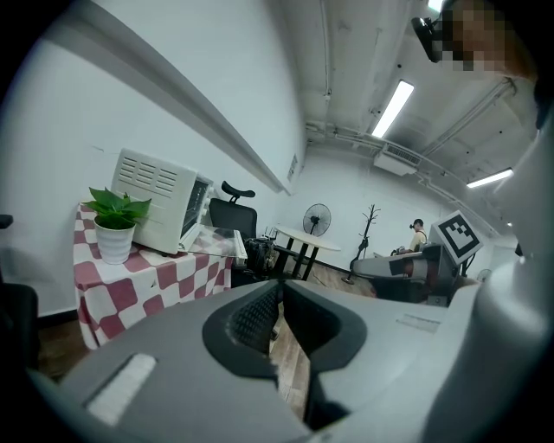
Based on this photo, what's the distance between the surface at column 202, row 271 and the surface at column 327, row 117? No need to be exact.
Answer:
323 cm
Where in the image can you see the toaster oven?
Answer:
column 160, row 211
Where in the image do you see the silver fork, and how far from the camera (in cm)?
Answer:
I can't find the silver fork in this picture.
